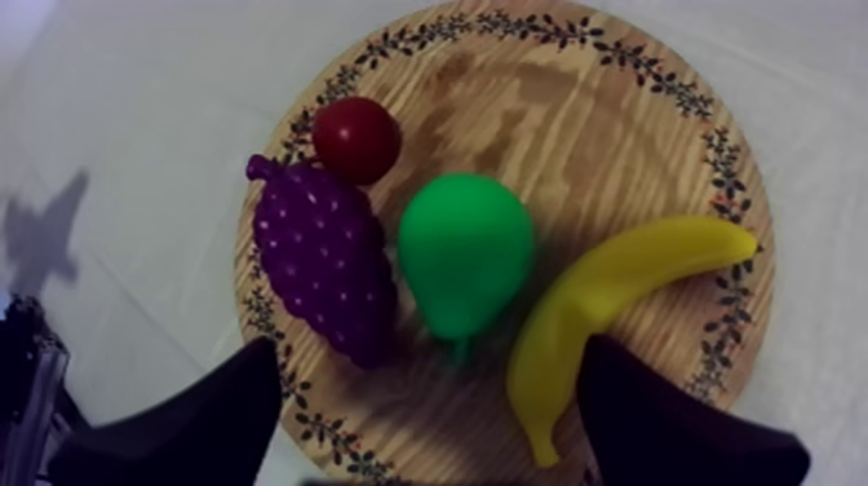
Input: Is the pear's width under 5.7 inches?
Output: Yep
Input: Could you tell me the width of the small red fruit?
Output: ~2 inches
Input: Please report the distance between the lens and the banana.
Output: ~9 inches
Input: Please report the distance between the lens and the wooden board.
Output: ~11 inches
